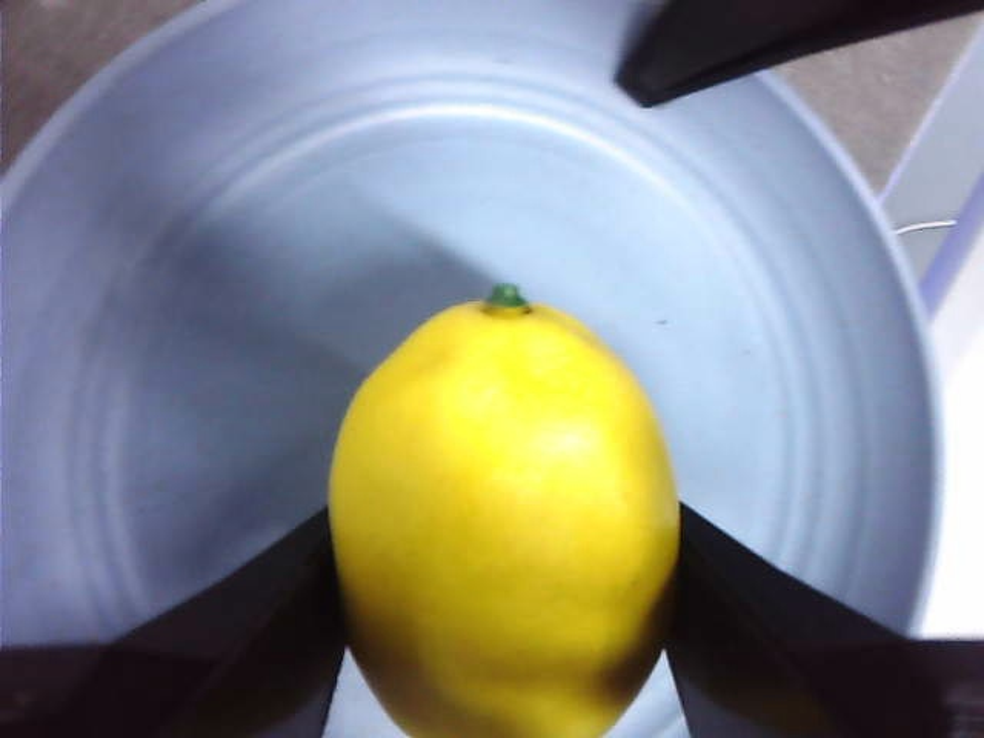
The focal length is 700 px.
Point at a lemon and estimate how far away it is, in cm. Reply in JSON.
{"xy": [503, 515], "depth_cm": 9.1}
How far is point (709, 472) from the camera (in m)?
0.190
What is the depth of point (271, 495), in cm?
17.1
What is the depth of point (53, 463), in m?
0.149
